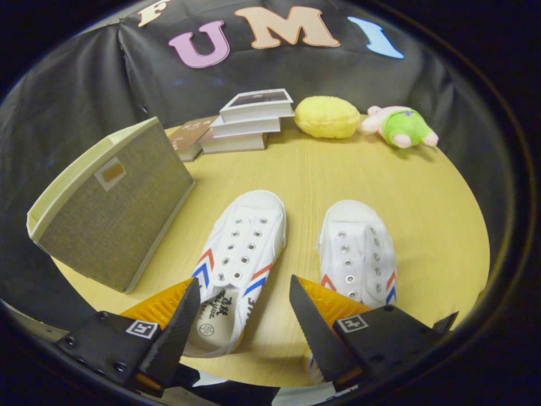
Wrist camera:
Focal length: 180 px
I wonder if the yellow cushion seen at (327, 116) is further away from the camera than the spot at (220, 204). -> yes
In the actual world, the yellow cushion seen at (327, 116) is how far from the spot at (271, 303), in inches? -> 16.4 in
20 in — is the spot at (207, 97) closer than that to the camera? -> no
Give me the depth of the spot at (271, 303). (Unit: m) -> 0.180 m
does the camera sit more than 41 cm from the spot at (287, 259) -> no
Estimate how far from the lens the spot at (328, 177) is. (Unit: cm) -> 32.2 cm
